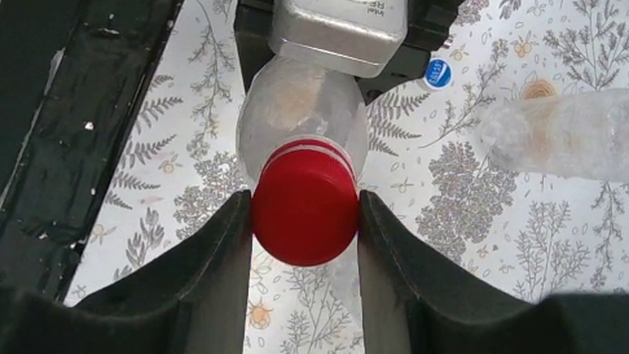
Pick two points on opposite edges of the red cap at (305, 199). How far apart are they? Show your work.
Actual size ≈ 3.6 cm
Endpoints: (305, 140), (305, 265)
Apparent size = 265 - 140 = 125 px
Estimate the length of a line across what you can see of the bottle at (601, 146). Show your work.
Actual size ≈ 6.0 cm
Endpoints: (601, 92), (601, 179)
Apparent size = 179 - 92 = 87 px
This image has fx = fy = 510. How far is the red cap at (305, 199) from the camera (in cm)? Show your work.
Distance = focal length · actual size / apparent size = 510 · 3.6 / 125 = 14.7 cm
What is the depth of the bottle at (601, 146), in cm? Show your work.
Distance = focal length · actual size / apparent size = 510 · 6.0 / 87 = 35.2 cm
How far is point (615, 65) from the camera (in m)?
0.500
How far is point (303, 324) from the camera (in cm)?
43.7
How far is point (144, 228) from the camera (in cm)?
41.2
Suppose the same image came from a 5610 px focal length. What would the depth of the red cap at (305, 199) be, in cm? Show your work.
Distance = focal length · actual size / apparent size = 5610 · 3.6 / 125 = 161.6 cm
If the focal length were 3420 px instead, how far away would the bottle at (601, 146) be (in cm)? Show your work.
Distance = focal length · actual size / apparent size = 3420 · 6.0 / 87 = 235.9 cm
